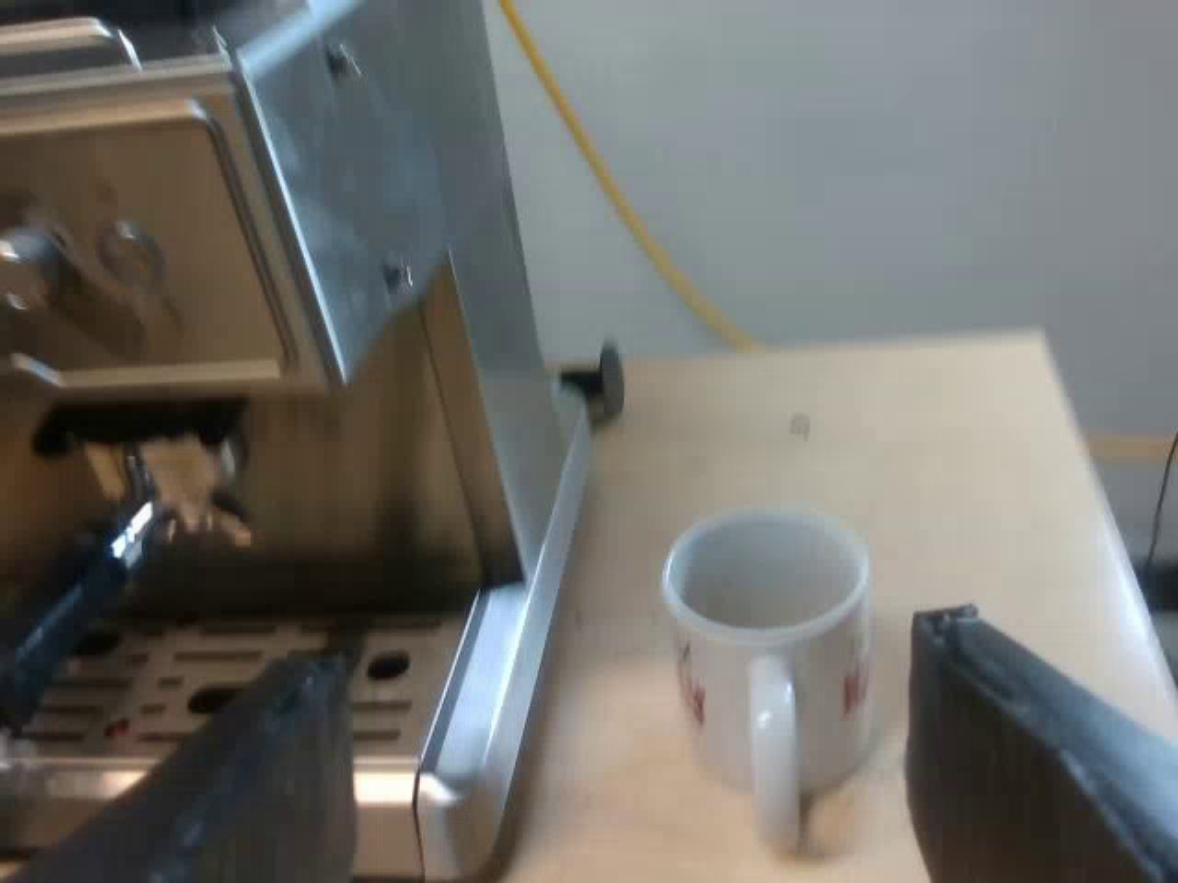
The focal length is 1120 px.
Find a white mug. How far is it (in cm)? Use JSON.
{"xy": [764, 607], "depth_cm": 50.2}
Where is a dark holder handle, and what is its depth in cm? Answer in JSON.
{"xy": [65, 626], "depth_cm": 38.0}
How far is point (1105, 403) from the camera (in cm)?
127.2
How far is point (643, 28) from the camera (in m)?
1.134
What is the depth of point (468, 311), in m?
0.463
